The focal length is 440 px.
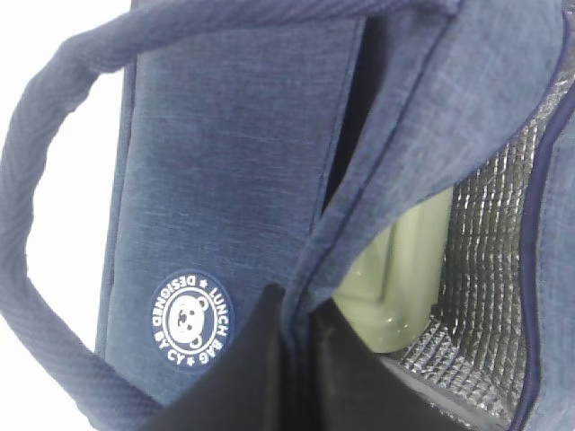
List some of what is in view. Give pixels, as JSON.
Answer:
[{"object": "lunch box", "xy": [404, 270]}]

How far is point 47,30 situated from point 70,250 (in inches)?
4.54

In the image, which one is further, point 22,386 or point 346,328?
point 22,386

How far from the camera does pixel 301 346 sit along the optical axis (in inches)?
3.55

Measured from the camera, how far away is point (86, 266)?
0.239 meters

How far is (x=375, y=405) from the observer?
6.7 centimetres

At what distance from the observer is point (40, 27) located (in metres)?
0.231

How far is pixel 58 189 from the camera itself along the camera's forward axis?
234mm

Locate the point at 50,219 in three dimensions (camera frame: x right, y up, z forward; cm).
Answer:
(-12.4, -1.0, 23.2)

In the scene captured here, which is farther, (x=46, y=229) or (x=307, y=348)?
(x=46, y=229)

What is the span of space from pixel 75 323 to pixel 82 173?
3.13 inches

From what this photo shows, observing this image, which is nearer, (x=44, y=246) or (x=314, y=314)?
(x=314, y=314)

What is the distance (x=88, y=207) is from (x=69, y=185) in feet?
0.049

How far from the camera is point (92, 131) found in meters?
0.243

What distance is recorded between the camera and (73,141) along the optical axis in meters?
0.238

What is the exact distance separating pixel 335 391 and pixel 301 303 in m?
0.032

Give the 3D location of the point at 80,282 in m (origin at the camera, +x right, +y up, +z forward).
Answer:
(-0.111, -0.043, 0.237)

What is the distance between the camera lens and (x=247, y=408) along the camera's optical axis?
2.59 inches
